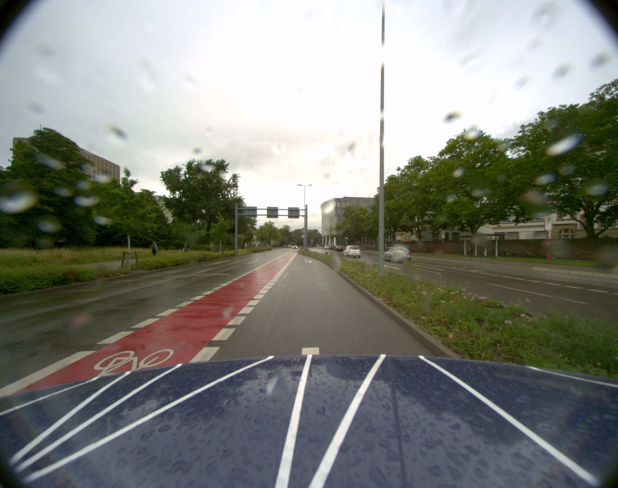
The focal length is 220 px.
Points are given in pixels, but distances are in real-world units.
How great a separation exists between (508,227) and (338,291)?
63.2 metres

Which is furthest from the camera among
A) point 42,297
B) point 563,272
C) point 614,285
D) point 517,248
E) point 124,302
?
point 517,248

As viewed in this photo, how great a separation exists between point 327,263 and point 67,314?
14.0 meters

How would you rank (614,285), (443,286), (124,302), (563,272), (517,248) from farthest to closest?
(517,248) → (563,272) → (614,285) → (124,302) → (443,286)

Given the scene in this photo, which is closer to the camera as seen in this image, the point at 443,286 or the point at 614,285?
the point at 443,286

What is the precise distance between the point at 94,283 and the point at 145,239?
28.1 m

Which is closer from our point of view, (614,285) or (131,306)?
(131,306)

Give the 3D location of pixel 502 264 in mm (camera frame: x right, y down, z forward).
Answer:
(15236, 1416, 17154)

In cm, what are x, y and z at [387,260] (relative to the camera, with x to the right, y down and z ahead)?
(835, 152, 2336)

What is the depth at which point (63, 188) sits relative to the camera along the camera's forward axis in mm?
17896

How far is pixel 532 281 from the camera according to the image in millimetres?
10115

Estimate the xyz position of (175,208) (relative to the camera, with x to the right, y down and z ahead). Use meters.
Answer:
(-24.44, -6.91, 39.25)

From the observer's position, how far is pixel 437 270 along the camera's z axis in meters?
14.1

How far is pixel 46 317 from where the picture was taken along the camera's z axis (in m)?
5.49

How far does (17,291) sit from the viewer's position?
24.1ft

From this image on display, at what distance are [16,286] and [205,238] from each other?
121ft

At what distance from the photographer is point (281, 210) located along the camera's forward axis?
111 feet

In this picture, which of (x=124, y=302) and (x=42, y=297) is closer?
(x=124, y=302)

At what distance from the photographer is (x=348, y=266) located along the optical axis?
40.6 ft

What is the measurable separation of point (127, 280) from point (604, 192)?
3482cm

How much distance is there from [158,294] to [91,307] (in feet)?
5.90

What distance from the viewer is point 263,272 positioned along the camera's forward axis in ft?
44.0

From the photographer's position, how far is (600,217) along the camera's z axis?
2191 centimetres
